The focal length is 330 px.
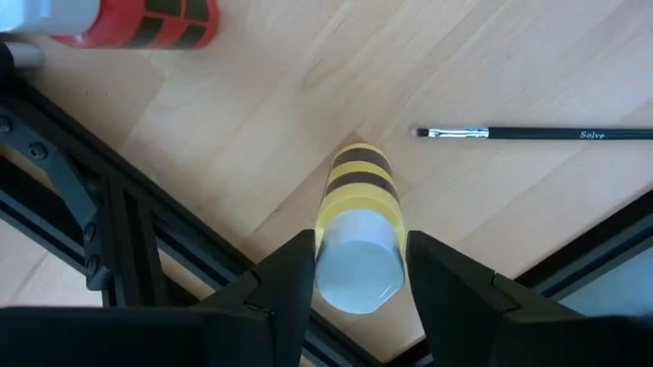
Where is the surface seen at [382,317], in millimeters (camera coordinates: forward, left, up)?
(227, -36, -90)

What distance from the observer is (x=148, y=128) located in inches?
7.47

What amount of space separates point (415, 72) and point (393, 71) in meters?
0.011

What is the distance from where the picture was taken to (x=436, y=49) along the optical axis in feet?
0.532

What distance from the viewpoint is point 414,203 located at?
19.3 centimetres

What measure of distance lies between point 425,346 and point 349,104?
0.178m

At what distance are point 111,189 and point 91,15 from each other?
10.9 centimetres

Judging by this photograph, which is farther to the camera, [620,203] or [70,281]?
[70,281]

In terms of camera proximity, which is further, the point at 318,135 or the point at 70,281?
the point at 70,281

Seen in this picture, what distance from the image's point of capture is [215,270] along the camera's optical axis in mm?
204

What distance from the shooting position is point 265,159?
7.51 inches

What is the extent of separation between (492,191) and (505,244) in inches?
1.47

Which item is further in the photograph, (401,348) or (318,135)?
(401,348)

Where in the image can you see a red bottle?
(138, 20)

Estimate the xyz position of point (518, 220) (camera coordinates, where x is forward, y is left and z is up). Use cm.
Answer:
(19.3, -11.1, -2.0)

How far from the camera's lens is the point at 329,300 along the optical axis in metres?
0.100

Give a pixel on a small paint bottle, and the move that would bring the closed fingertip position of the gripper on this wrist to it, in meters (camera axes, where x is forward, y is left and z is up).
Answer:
(356, 229), offset (-0.012, 0.002, 0.006)

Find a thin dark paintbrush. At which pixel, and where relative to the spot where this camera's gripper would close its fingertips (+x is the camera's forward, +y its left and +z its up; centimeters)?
[531,133], offset (6.0, -9.4, 4.7)

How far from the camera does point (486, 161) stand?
181mm

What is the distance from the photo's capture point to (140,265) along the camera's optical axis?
0.531ft
